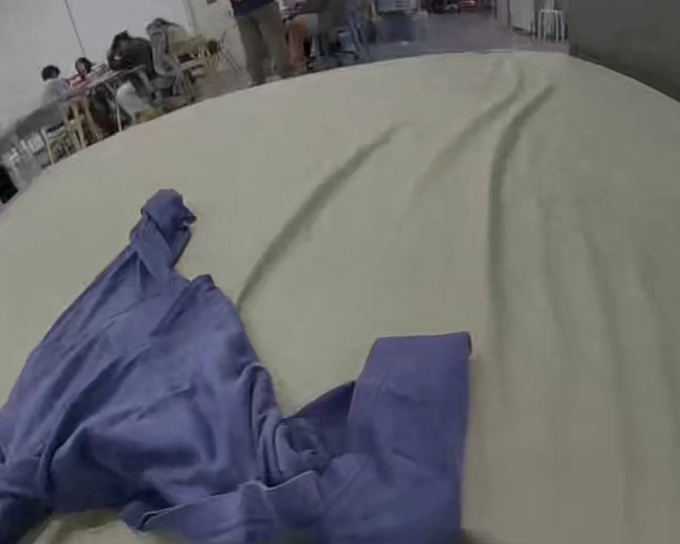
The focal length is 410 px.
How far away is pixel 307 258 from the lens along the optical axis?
1.207ft

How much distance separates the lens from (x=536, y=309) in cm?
26.6

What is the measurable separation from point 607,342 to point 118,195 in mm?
773

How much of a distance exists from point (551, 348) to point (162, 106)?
200.91 inches

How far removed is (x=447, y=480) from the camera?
17.2cm

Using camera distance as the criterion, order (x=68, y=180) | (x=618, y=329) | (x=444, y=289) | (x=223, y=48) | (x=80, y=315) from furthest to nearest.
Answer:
(x=223, y=48), (x=68, y=180), (x=80, y=315), (x=444, y=289), (x=618, y=329)

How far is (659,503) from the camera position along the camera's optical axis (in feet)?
0.47

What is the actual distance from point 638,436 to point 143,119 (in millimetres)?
5126

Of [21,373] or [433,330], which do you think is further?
[21,373]

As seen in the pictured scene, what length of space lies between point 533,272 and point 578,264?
43 millimetres

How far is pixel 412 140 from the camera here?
1.837 ft

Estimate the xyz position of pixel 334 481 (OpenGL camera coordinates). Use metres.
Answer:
(-0.004, -0.100, -0.178)

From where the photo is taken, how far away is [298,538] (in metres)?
0.16

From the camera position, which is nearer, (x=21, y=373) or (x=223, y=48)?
(x=21, y=373)

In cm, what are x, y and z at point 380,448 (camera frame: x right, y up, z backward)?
(1.9, -8.7, -18.8)

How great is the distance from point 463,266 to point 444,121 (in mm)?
381

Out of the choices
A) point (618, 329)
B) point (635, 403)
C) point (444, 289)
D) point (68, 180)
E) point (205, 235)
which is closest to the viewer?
point (635, 403)

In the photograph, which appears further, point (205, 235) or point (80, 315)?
point (205, 235)

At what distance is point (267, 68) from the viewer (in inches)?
148.69

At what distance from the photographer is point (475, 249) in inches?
13.08

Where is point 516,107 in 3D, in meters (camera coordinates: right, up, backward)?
(0.292, 0.294, -0.630)

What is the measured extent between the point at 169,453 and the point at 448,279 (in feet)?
0.76

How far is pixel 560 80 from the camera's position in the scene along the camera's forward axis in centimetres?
79.2
